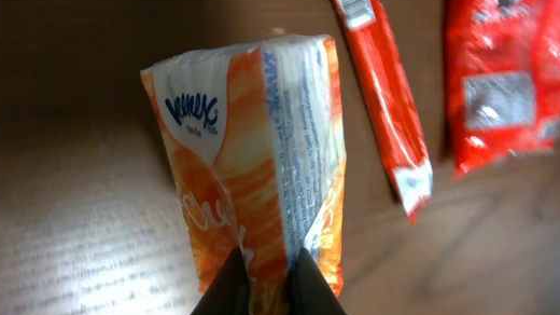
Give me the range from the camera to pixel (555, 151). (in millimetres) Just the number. 305
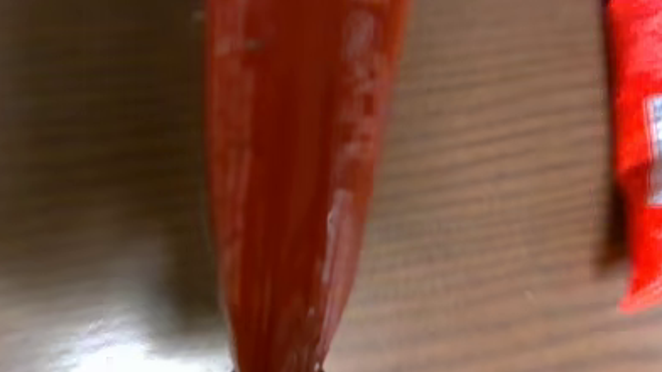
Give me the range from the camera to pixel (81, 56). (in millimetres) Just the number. 122
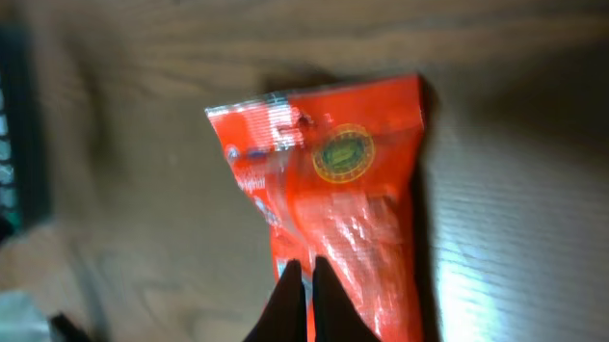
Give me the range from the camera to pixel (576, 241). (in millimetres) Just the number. 118
